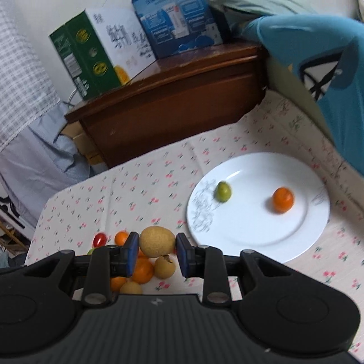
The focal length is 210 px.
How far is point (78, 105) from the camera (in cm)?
48.4
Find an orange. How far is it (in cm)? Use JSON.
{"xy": [282, 200], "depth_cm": 22.6}
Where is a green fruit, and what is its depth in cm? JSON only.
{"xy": [223, 192], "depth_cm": 28.5}
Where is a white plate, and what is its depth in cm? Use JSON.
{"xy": [243, 232], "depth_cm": 24.6}
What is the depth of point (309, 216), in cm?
20.8
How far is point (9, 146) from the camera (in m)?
0.58
